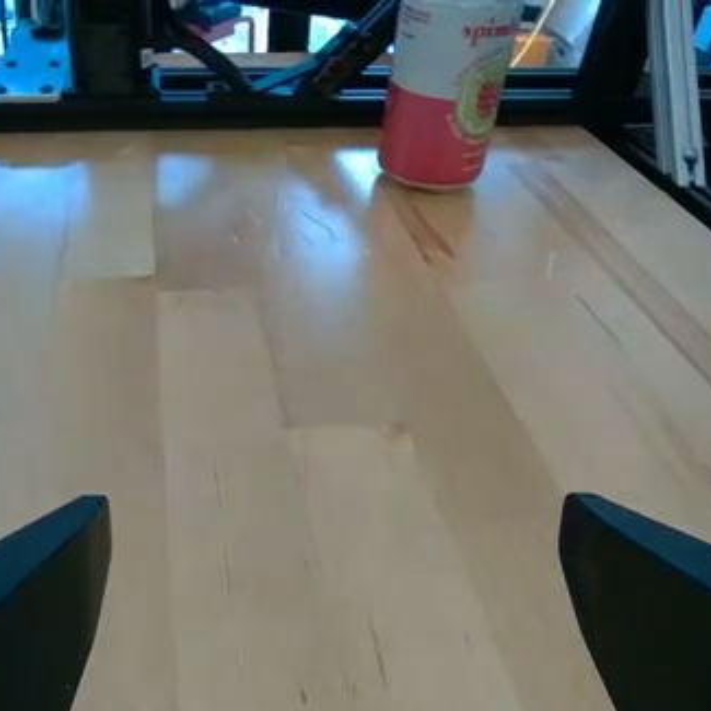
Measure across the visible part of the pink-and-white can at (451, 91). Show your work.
Actual size: about 6.1 cm
Endpoints: (390, 83), (498, 98)
Apparent size = sqrt((498 - 390)^2 + (98 - 83)^2) = 109 px
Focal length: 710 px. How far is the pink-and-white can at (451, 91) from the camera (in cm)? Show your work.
Depth = focal length * actual size / apparent size = 710 * 6.1 / 109 = 39.7 cm
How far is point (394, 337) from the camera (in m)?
0.321
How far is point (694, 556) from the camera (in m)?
0.081
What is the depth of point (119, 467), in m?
0.255
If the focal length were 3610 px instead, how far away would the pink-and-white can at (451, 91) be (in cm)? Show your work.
Depth = focal length * actual size / apparent size = 3610 * 6.1 / 109 = 202.0 cm
